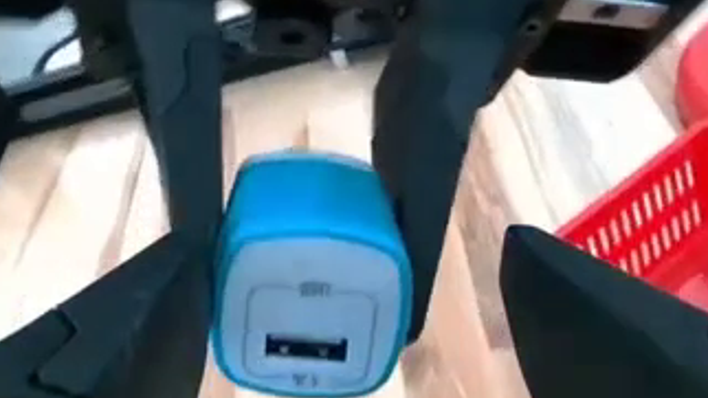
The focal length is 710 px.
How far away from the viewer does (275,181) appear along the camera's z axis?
0.371 ft

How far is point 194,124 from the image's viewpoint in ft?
0.399

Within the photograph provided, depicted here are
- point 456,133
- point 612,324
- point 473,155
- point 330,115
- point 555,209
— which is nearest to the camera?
point 612,324

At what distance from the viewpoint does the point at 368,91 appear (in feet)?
1.718

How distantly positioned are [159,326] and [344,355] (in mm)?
39

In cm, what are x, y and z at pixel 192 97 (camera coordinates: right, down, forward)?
(-2.9, -1.8, 12.2)

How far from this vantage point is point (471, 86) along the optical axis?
13.5cm

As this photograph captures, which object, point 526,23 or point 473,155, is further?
point 473,155

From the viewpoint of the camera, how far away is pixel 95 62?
15.6 cm

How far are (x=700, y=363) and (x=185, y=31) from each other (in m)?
0.094

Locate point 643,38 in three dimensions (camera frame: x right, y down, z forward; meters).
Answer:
(0.070, -0.040, 0.178)

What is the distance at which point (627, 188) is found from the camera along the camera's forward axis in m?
0.332

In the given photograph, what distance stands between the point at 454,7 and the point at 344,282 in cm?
6.1

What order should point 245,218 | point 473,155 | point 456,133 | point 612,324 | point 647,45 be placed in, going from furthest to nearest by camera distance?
point 473,155
point 647,45
point 456,133
point 245,218
point 612,324

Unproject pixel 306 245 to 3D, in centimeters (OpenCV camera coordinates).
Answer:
(-0.7, 0.6, 10.1)

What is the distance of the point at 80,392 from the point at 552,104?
43.9 centimetres

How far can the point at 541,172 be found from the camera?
1.403 feet

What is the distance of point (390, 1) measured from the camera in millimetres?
164

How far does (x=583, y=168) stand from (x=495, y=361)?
0.438 ft

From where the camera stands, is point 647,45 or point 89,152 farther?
point 89,152

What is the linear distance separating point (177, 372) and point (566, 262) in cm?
5.0

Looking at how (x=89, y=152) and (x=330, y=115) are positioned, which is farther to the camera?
(x=89, y=152)

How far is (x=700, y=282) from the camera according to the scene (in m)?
0.356
